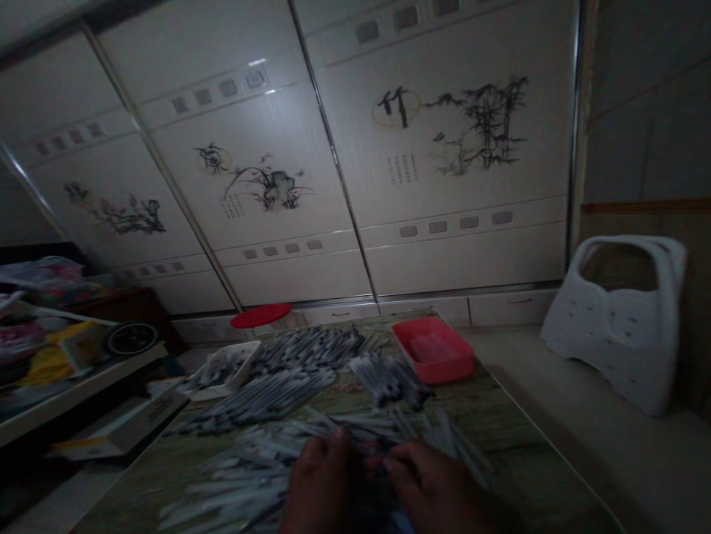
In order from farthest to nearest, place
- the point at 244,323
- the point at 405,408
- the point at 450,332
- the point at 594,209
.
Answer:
the point at 244,323
the point at 594,209
the point at 450,332
the point at 405,408

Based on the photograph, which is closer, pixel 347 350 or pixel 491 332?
pixel 347 350

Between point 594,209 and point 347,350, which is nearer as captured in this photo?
point 347,350

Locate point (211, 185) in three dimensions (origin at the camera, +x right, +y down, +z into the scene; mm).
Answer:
(-837, -624, 1453)

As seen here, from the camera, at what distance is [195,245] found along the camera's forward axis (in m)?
1.700

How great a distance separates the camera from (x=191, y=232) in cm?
165.4

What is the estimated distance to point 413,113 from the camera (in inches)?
40.27

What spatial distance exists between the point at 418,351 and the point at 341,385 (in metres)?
0.214

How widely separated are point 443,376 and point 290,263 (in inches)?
51.36

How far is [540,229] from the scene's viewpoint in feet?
3.654

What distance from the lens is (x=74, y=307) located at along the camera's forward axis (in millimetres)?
1620

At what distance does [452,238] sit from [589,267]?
579 mm

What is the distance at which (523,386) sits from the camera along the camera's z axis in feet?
2.806

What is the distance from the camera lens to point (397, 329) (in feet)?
1.921

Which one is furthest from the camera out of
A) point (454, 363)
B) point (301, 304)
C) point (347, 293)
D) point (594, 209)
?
point (301, 304)

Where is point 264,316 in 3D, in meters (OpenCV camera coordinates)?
(-0.491, 0.362, 1.295)

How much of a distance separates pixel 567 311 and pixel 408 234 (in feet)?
2.812

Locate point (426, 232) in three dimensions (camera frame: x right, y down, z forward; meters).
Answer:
(0.370, -0.236, 1.223)

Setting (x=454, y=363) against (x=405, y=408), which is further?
(x=454, y=363)

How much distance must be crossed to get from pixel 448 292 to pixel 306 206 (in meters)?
1.041

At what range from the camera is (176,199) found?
1561mm

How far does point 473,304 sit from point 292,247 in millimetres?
1183

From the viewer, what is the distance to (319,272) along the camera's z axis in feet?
4.981
